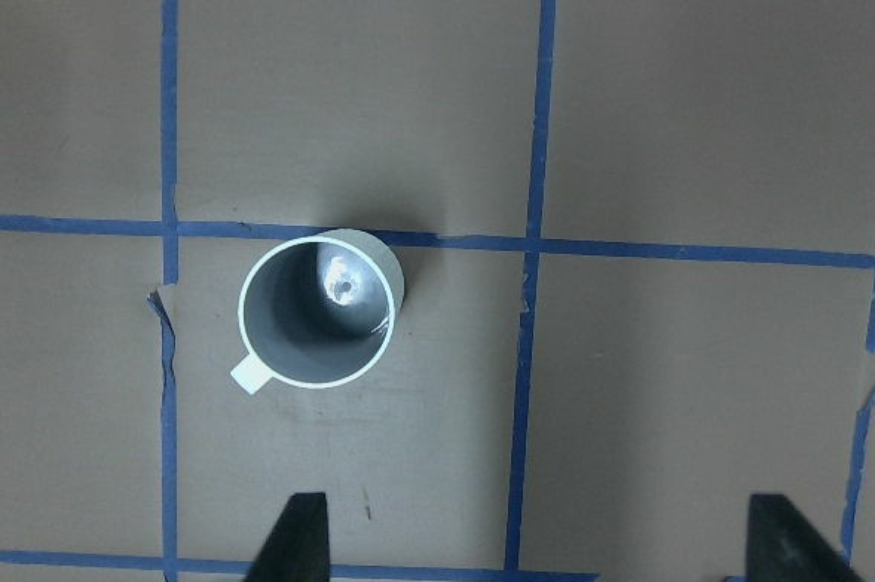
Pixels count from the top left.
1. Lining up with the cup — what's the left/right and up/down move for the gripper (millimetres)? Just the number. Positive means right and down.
(-121, +0)
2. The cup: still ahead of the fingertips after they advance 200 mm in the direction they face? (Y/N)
Y
